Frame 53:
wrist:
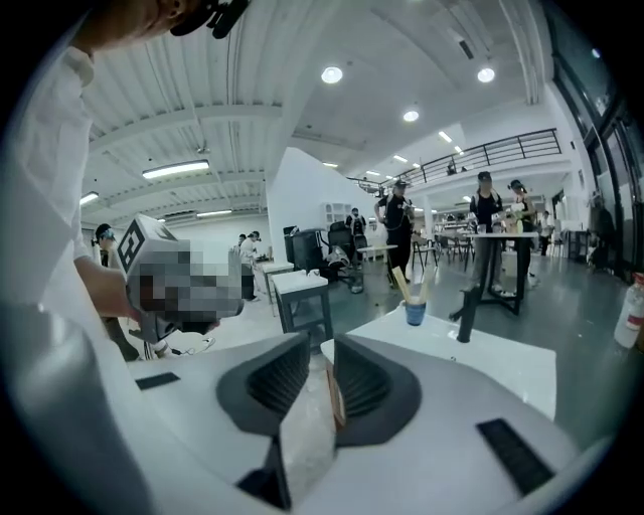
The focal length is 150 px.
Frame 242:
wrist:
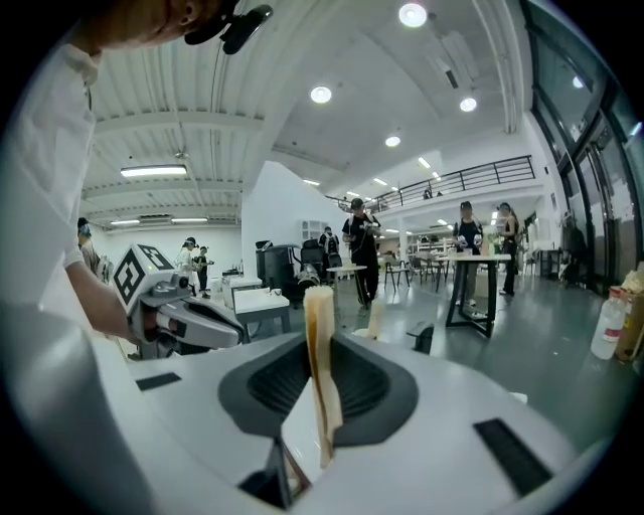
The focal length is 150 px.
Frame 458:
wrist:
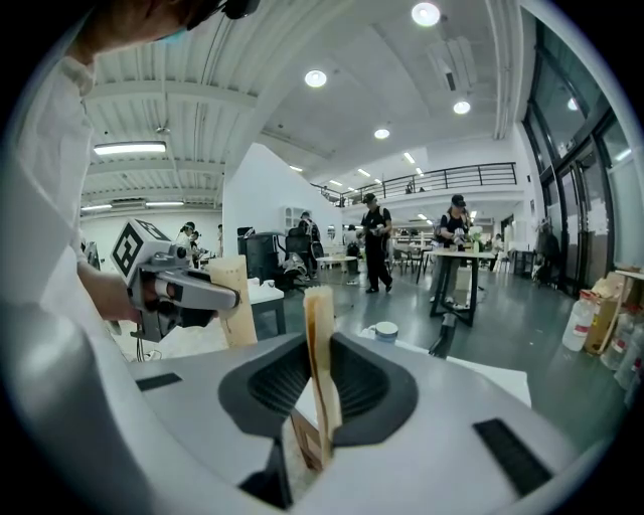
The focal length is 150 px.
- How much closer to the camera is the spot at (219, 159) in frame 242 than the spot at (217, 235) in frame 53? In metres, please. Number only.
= 2.31
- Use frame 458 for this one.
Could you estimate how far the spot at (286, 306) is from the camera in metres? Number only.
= 2.06
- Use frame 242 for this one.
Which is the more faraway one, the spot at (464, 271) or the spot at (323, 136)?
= spot at (323, 136)
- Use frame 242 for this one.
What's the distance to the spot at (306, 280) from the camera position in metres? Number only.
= 2.35
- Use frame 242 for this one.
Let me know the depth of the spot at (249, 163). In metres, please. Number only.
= 2.09
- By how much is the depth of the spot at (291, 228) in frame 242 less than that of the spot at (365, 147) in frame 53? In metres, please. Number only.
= 3.05
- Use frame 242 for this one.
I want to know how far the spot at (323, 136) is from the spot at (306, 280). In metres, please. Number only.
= 5.95
